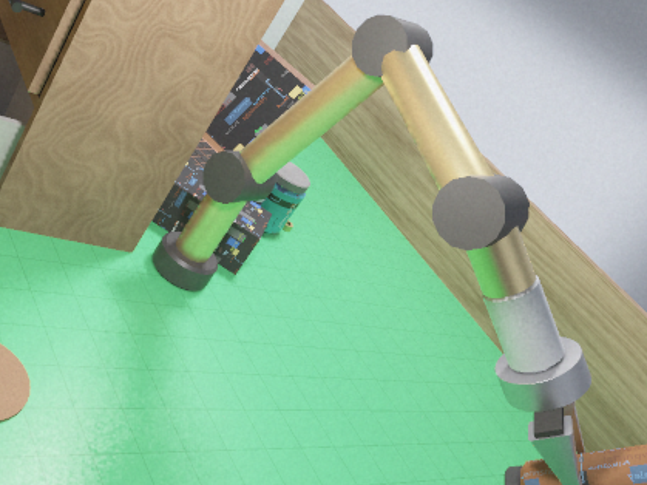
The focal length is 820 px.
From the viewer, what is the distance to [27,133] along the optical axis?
31.53 inches

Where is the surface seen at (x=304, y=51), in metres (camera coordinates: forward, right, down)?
(1.815, -0.043, -0.420)

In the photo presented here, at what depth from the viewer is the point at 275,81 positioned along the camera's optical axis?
134.5cm

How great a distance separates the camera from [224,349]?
0.93 metres

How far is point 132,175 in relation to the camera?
89.6 cm

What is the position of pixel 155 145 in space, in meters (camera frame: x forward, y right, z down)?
(0.884, -0.185, -0.106)

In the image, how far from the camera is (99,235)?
932 millimetres

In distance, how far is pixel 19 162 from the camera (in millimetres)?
818

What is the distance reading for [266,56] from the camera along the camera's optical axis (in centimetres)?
135.9

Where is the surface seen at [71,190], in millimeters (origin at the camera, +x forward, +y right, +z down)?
(872, -275, -57)

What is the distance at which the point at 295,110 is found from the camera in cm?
87.7

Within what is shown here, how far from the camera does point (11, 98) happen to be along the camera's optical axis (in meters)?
0.99

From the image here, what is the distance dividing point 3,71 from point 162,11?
29.6 centimetres
